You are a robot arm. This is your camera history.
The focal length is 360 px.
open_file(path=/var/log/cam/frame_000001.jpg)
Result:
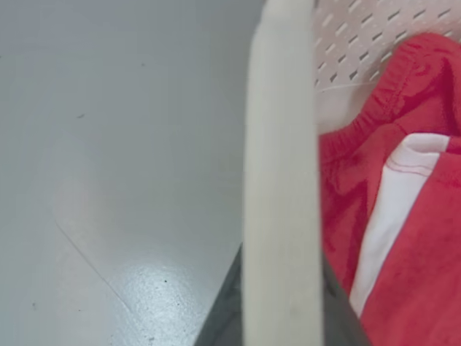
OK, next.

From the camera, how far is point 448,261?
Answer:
131mm
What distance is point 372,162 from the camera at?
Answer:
144mm
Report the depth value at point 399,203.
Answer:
136mm
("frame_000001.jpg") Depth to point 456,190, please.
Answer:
130mm
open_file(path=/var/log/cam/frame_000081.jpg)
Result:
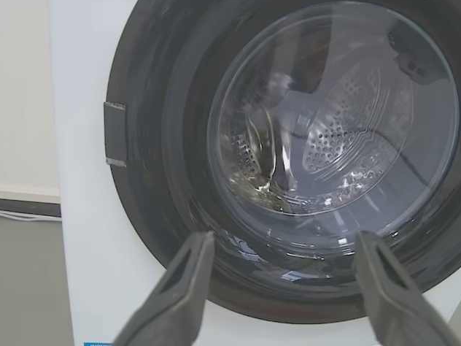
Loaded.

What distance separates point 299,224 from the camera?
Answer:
451mm
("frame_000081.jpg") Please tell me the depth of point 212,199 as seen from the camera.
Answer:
416mm
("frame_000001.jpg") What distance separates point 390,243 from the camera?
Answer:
138mm
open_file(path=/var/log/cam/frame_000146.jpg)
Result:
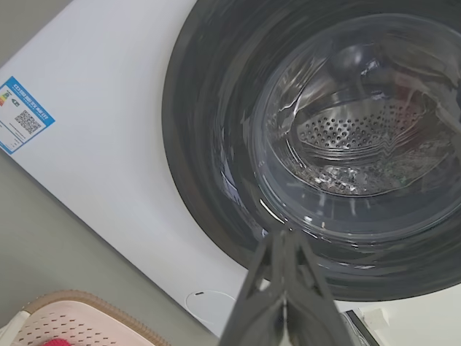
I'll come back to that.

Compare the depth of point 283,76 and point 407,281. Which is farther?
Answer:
point 407,281
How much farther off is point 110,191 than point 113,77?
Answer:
96mm
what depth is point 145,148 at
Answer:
468mm
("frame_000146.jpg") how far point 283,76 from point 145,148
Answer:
195mm
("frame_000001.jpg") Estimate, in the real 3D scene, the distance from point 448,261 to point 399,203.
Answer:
31mm
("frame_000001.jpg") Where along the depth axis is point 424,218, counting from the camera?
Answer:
134mm
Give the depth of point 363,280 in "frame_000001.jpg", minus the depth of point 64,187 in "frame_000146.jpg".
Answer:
-392mm
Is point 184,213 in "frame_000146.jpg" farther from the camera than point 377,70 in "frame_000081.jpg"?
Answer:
yes
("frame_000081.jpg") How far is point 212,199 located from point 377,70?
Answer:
242mm
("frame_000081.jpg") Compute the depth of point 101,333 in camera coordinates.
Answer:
493mm
